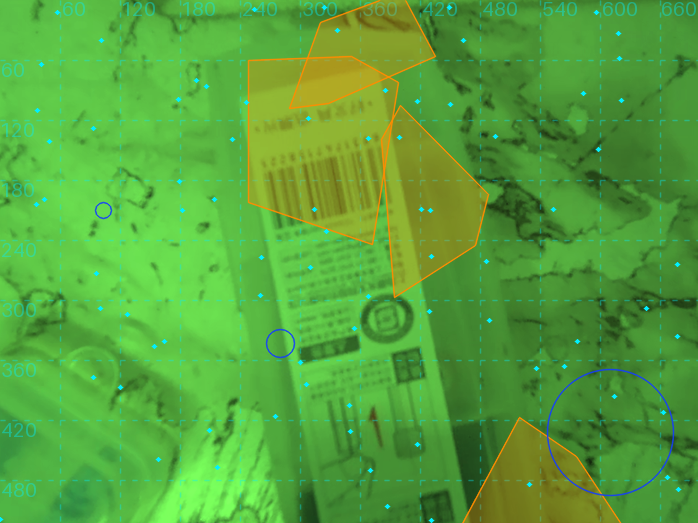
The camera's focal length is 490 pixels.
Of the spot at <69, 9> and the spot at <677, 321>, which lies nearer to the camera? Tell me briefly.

the spot at <677, 321>

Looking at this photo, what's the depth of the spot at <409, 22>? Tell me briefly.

100 millimetres.

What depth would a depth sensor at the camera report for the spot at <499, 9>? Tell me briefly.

Somewhere near 98 millimetres.

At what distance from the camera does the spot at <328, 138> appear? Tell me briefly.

82 millimetres from the camera.

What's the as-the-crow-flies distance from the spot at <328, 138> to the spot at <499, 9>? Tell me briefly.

Roughly 48 millimetres in a straight line.

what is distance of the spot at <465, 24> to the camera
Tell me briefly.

98 millimetres, roughly.

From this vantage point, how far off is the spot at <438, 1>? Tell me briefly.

Roughly 100 millimetres from the viewpoint.

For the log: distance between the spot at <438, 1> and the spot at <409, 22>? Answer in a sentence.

That's roughly 7 millimetres.

